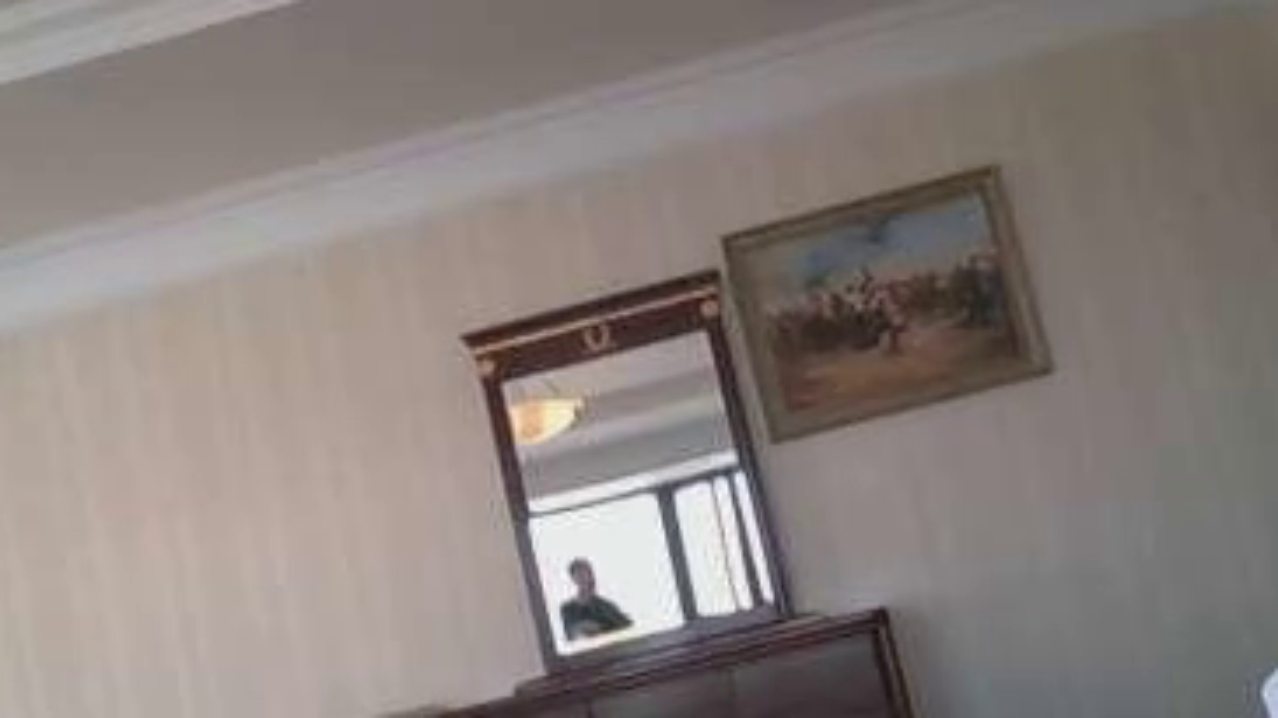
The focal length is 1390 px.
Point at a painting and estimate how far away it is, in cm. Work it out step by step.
Pixel: (887, 302)
Opposite edges: (748, 340), (1022, 268)
Apparent size = sqrt((1022 - 748)^2 + (340 - 268)^2) = 283 px
True size ≈ 79.8 cm
Depth = focal length * true size / apparent size = 1390 * 79.8 / 283 = 392.0 cm
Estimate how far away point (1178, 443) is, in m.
3.810
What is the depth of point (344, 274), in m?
4.065
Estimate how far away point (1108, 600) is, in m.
3.785
